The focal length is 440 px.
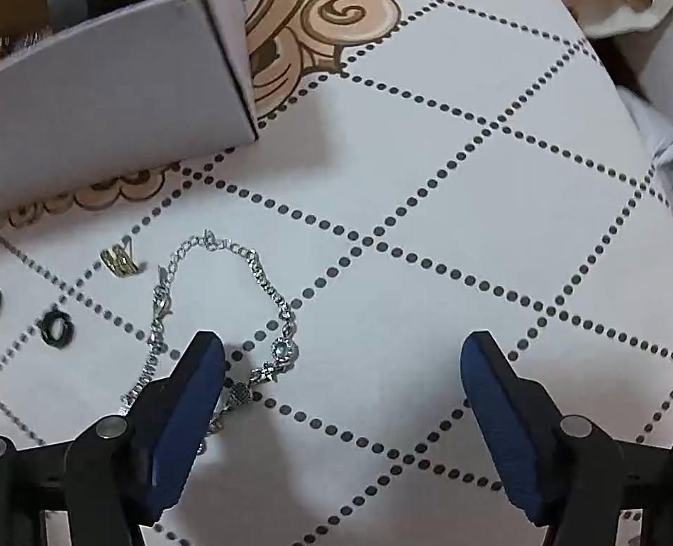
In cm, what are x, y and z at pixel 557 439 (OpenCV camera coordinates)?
(4.2, 3.3, 7.2)

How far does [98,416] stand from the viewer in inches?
5.04

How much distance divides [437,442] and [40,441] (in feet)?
0.46

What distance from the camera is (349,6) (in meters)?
0.16

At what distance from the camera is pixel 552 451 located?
0.07 meters

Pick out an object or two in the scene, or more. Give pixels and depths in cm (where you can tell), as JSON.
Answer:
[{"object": "white cardboard box", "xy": [62, 122], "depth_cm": 10.8}, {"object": "silver chain", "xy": [232, 292]}]

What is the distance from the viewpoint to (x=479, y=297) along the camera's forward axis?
13.1 cm

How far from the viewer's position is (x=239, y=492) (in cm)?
12.1

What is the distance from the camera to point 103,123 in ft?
0.38

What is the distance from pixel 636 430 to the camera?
0.12 metres

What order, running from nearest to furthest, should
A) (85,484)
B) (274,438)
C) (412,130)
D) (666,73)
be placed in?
1. (85,484)
2. (274,438)
3. (412,130)
4. (666,73)

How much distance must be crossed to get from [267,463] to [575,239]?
0.403ft

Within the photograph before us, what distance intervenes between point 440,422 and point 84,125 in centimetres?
14.0

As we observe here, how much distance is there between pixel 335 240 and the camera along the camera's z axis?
13.8 centimetres

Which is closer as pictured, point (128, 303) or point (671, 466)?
point (671, 466)

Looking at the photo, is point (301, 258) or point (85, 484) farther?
point (301, 258)

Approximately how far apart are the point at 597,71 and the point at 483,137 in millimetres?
71

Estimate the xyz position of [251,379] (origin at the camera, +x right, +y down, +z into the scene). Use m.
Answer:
(-0.026, 0.033, 0.129)
